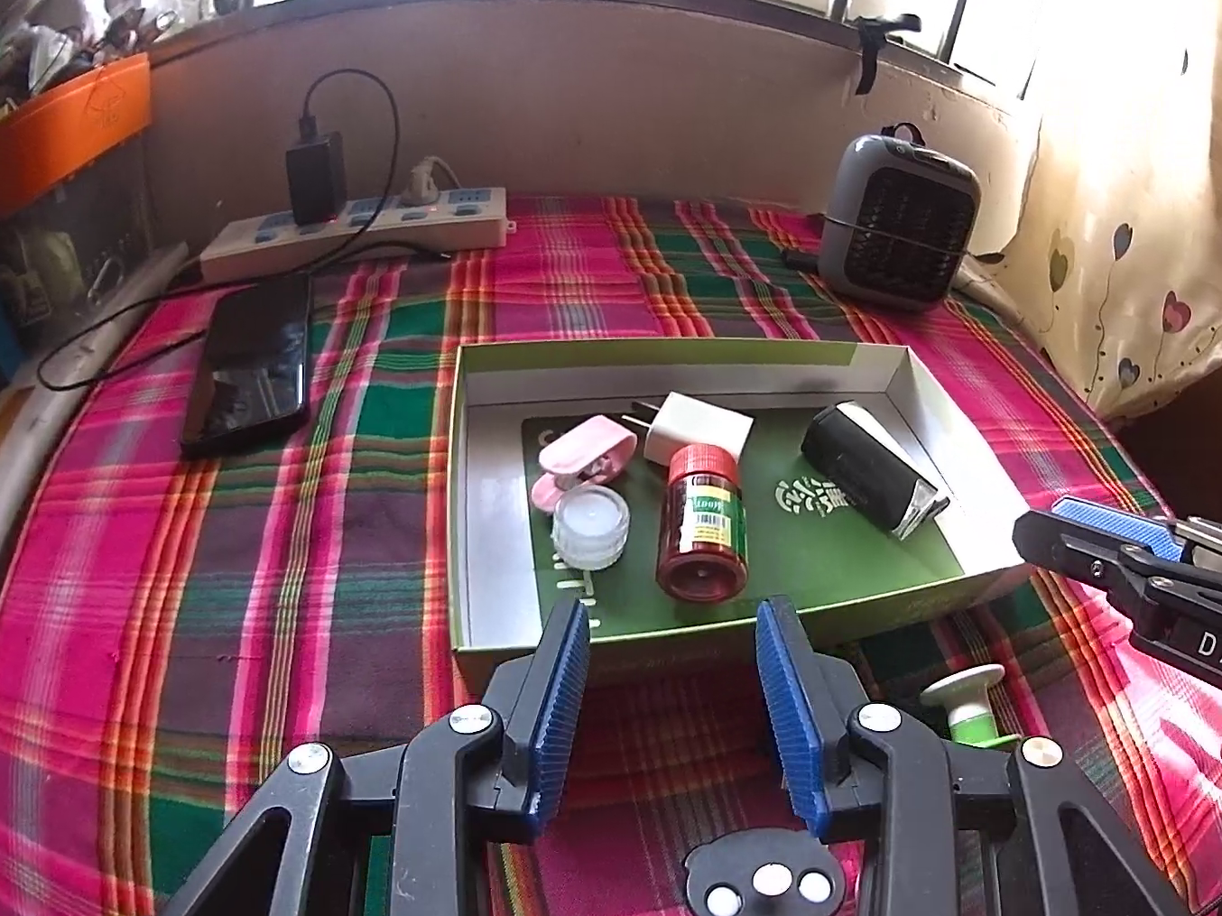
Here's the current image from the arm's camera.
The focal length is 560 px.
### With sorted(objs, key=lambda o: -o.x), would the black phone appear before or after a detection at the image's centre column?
after

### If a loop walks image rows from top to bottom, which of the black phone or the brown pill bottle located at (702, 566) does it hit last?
the brown pill bottle

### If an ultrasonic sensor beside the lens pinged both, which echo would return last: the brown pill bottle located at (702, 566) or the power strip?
the power strip

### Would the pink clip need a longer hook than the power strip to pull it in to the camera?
no

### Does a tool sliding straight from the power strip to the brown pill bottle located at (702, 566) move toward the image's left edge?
no

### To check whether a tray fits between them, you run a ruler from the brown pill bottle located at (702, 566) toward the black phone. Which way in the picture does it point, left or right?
left

